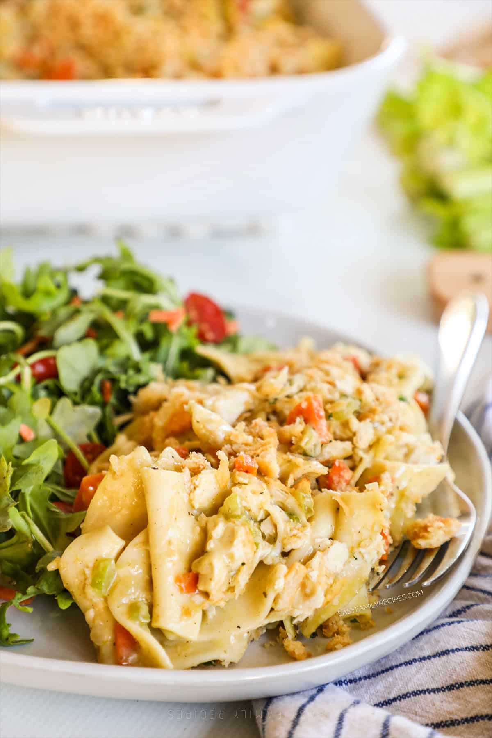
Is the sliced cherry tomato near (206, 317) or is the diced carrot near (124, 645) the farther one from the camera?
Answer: sliced cherry tomato
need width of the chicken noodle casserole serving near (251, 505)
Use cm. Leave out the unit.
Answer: 12.6
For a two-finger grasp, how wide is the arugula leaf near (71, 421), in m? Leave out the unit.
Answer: 0.018
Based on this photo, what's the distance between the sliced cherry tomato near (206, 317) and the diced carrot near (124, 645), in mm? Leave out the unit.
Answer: 177
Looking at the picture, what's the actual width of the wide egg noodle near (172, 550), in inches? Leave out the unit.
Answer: 0.6
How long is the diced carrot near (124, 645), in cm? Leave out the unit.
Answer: 1.3
